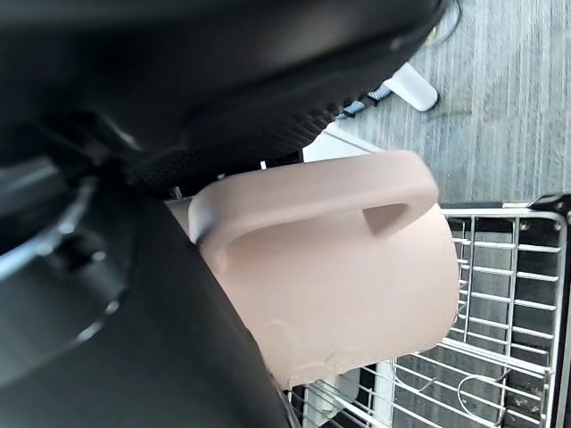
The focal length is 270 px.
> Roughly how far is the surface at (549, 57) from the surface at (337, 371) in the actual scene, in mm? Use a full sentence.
The Euclidean distance from the surface at (549, 57) to the surface at (337, 371) measures 841 mm.
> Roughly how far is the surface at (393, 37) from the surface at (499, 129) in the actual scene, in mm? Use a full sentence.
The Euclidean distance from the surface at (393, 37) to the surface at (499, 129) measures 779 mm.
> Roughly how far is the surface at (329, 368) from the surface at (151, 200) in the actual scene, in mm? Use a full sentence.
The Euclidean distance from the surface at (329, 368) to the surface at (151, 200) measures 95 mm.
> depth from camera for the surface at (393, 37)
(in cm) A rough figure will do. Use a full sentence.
The camera sees the surface at (393, 37) at a depth of 5 cm.
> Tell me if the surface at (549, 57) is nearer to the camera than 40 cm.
no
